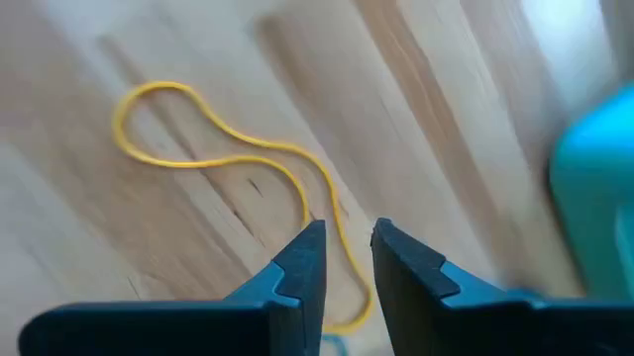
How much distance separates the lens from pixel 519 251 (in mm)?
177

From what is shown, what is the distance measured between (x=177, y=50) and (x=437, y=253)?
0.110 meters

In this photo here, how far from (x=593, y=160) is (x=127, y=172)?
0.194 meters

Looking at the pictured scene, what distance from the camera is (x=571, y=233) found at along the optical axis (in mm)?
179

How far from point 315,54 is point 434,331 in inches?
4.21

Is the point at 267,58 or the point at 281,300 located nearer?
the point at 281,300

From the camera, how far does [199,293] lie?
13.4cm

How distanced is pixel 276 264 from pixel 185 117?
0.077m

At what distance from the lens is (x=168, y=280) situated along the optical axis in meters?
0.130

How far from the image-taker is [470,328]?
49mm

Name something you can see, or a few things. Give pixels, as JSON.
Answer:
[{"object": "yellow band", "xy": [214, 148]}]

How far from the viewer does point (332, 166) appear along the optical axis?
0.139 meters

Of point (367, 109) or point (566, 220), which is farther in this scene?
point (566, 220)

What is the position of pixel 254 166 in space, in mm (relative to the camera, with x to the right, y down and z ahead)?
(-28, -5, 130)

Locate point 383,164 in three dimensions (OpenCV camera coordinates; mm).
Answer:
(27, -6, 145)

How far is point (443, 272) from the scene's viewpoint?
0.068 m

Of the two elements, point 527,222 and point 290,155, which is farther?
point 527,222

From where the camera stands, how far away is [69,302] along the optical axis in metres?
0.122
